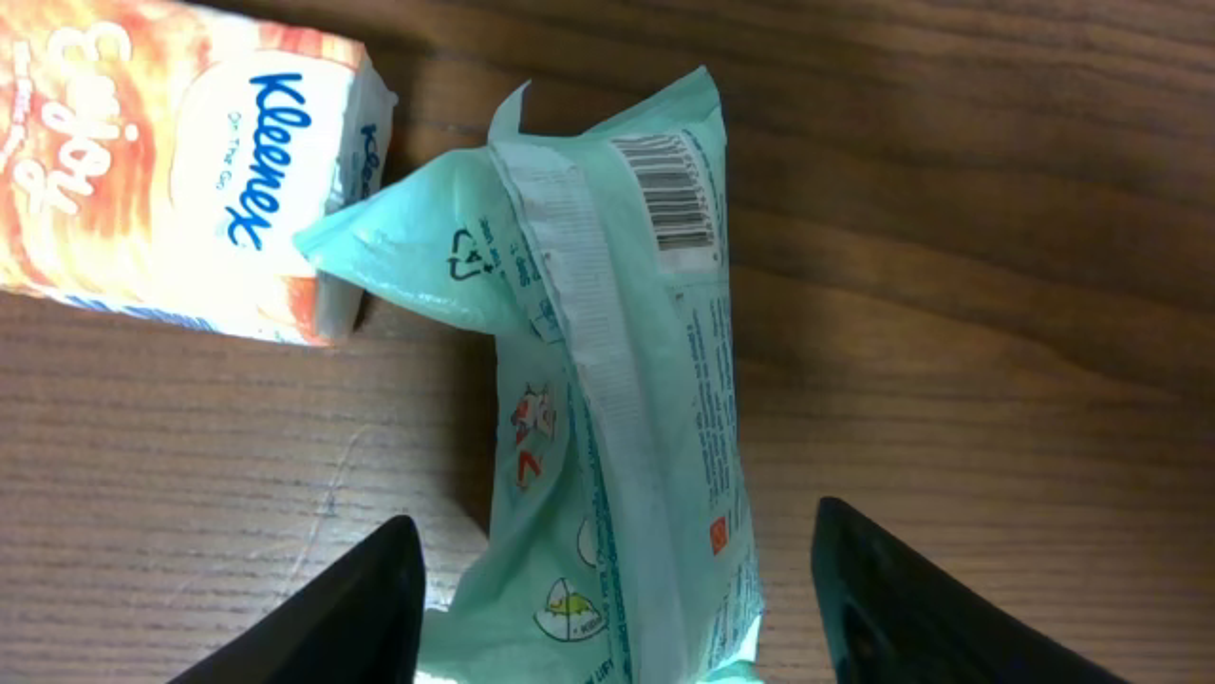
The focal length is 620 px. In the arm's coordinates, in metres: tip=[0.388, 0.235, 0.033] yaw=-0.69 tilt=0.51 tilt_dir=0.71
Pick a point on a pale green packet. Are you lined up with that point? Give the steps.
Pale green packet: pixel (545, 240)
Where the gripper would land: (600, 566)
Offset right in the picture ≈ -0.008 m
Offset up in the picture ≈ 0.048 m
Picture right, in the arm's axes = (cos(yaw), sin(yaw)) = (cos(-0.69), sin(-0.69)) = (0.771, -0.637)
Picture up, in the arm's axes = (-sin(yaw), cos(yaw)) = (0.637, 0.771)
Move = offset right × picture right + offset up × picture up = -0.008 × (0.771, -0.637) + 0.048 × (0.637, 0.771) = (0.024, 0.042) m
New position = tip + move = (0.388, 0.235) + (0.024, 0.042) = (0.412, 0.277) m
Length of the move = √(0.024² + 0.042²) = 0.048 m
Lined up (within 0.02 m)? 0.048 ≥ 0.02, so no
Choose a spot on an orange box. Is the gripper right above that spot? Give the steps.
Orange box: pixel (196, 116)
Where the gripper would land: (600, 566)
Offset right in the picture ≈ -0.064 m
Offset up in the picture ≈ 0.069 m
Picture right, in the arm's axes = (cos(yaw), sin(yaw)) = (cos(-0.69), sin(-0.69)) = (0.771, -0.637)
Picture up, in the arm's axes = (-sin(yaw), cos(yaw)) = (0.637, 0.771)
Move = offset right × picture right + offset up × picture up = -0.064 × (0.771, -0.637) + 0.069 × (0.637, 0.771) = (-0.005, 0.094) m
New position = tip + move = (0.388, 0.235) + (-0.005, 0.094) = (0.383, 0.329) m
Length of the move = √((-0.005)² + 0.094²) = 0.094 m
Lined up (within 0.02 m)? 0.094 ≥ 0.02, so no
